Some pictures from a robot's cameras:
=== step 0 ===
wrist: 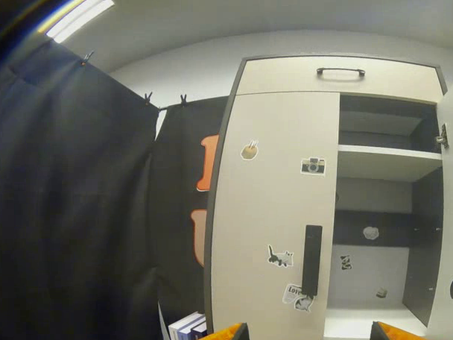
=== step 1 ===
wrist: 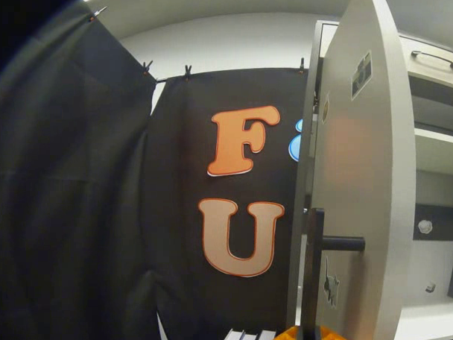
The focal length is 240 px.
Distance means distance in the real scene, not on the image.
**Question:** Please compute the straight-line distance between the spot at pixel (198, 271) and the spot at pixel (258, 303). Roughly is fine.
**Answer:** 3 inches

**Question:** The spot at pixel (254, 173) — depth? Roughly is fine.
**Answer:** 9 inches

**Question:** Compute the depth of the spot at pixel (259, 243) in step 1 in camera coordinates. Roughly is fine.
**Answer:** 8 inches

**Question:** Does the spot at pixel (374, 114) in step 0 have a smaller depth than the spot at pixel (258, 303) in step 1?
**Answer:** no

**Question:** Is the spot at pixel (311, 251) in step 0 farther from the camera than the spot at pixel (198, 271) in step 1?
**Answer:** yes

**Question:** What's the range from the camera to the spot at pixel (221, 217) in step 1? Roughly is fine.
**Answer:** 9 inches

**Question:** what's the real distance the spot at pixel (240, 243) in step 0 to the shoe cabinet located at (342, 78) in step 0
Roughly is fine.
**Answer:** 20 inches

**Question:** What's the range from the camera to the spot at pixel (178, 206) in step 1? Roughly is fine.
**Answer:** 9 inches

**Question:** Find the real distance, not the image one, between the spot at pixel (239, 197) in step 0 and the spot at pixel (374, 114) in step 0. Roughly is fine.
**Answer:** 17 inches

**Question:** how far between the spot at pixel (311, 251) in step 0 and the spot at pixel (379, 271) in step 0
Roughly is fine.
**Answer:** 16 inches

